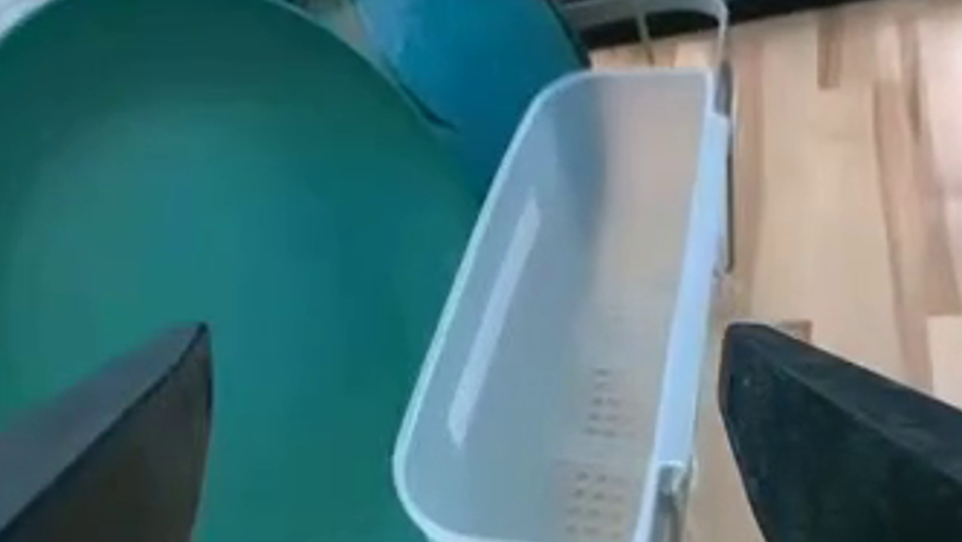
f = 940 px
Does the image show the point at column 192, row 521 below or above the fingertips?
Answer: below
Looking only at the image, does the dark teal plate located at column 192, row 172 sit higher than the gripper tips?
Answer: yes
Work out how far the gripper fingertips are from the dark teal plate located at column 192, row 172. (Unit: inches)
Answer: approx. 10.4in
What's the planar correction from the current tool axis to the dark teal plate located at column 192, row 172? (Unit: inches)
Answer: left by 3.3in, down by 2.3in
